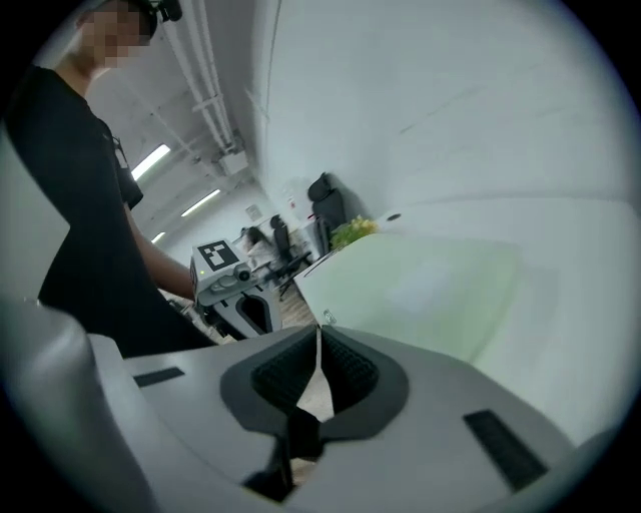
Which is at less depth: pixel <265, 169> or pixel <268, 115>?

Pixel <268, 115>

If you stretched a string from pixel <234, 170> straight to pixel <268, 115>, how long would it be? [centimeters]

Around 263 cm

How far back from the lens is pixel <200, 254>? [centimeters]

Around 20 cm

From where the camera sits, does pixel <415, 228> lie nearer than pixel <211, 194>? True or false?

True

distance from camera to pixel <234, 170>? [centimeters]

Around 324 cm

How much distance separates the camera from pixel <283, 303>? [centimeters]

Around 216 cm

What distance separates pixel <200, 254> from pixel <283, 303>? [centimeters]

Around 213 cm

